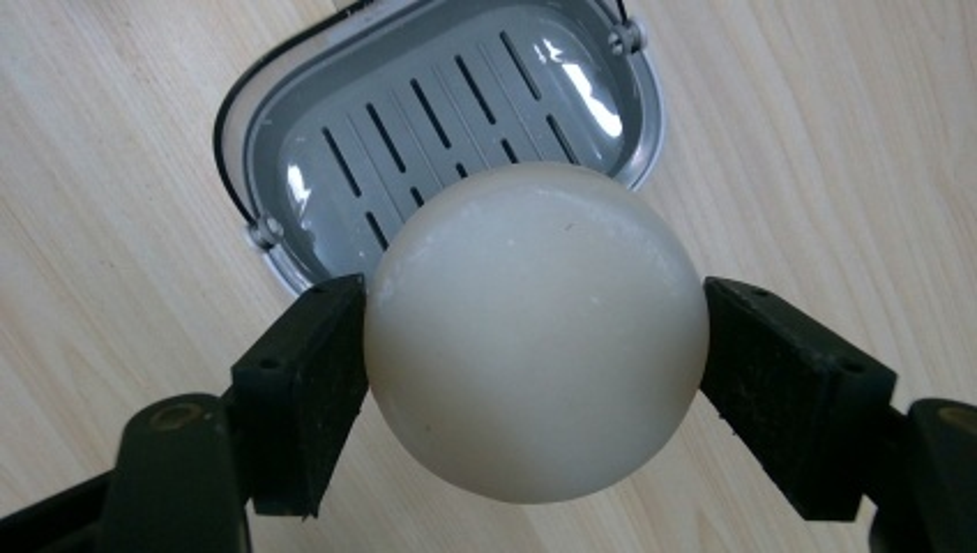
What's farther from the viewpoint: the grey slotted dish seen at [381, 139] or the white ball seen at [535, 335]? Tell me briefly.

The grey slotted dish is further away.

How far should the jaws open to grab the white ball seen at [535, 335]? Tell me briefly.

About 58 mm.

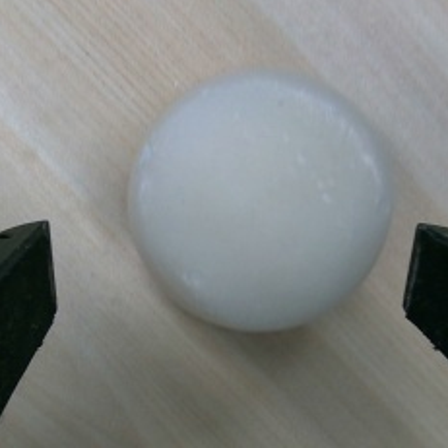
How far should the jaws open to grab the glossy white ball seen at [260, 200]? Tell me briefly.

About 62 mm.

